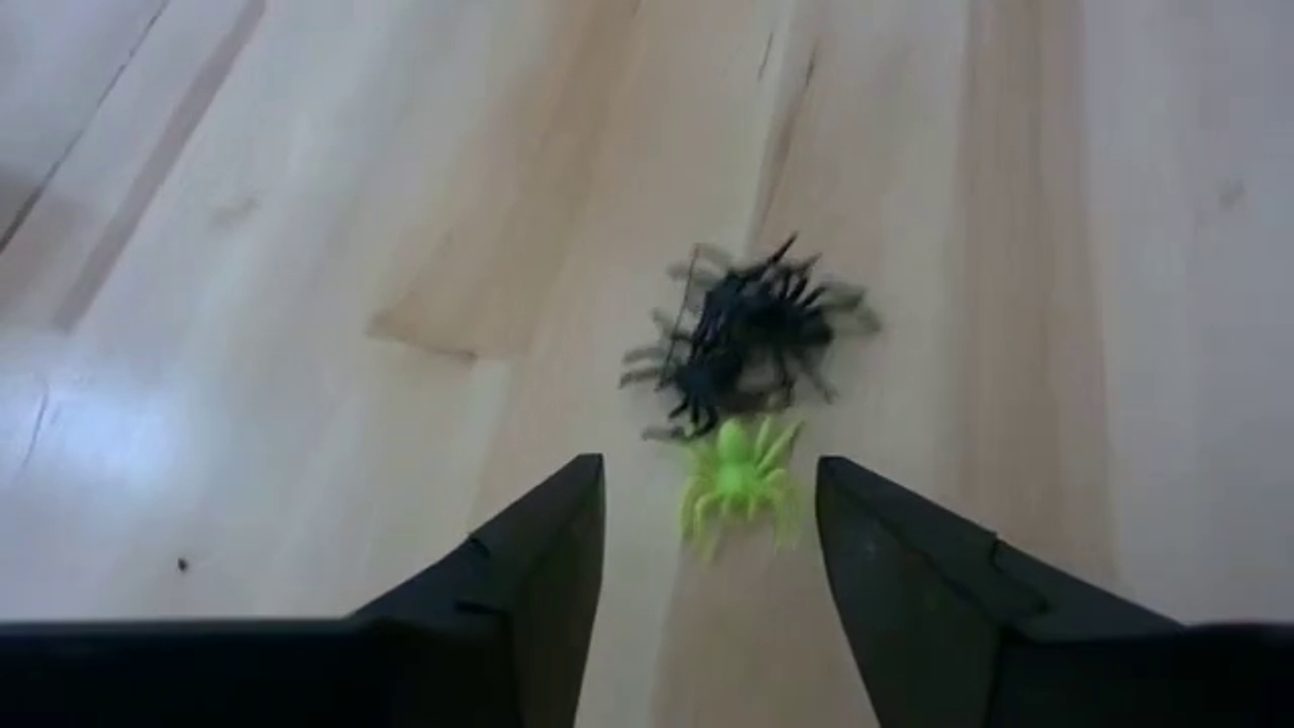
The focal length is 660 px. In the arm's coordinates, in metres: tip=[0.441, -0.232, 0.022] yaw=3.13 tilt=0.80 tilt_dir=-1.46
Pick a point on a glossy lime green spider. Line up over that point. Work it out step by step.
Glossy lime green spider: at (738, 480)
Going straight down, the gripper lands at: (717, 511)
Error right in the image ≈ 0.005 m
Error up in the image ≈ 0.006 m
Image right, in the arm's axes = (cos(yaw), sin(yaw)) = (cos(3.13), sin(3.13)) = (-1.000, 0.012)
Image up, in the arm's axes = (-sin(yaw), cos(yaw)) = (-0.012, -1.000)
Move = error right × image right + error up × image up = 0.005 × (-1.000, 0.012) + 0.006 × (-0.012, -1.000) = (-0.005, -0.006) m
New position = tip + move = (0.441, -0.232) + (-0.005, -0.006) = (0.436, -0.238) m
Length of the move = √((-0.005)² + (-0.006)²) = 0.008 m
Already lined up (within 0.02 m)? 0.008 < 0.02, so yes
